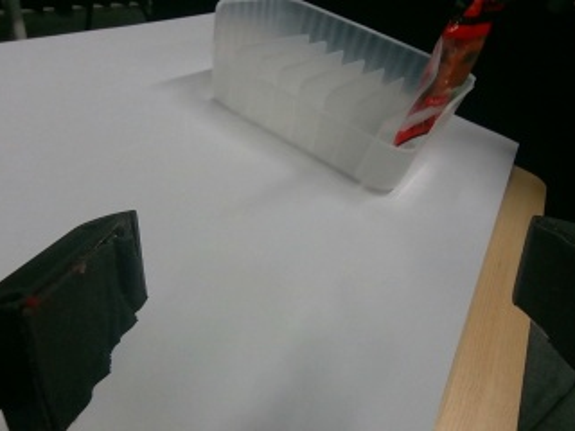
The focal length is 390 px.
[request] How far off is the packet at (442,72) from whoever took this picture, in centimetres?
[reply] 30.2 centimetres.
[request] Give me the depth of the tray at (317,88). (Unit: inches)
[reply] 13.6 inches.
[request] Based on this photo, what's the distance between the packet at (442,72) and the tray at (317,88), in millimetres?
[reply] 104 millimetres.
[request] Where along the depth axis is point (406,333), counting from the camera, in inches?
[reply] 9.5 inches.
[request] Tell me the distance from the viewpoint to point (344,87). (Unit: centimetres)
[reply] 35.0 centimetres.
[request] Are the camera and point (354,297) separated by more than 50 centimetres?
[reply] No.
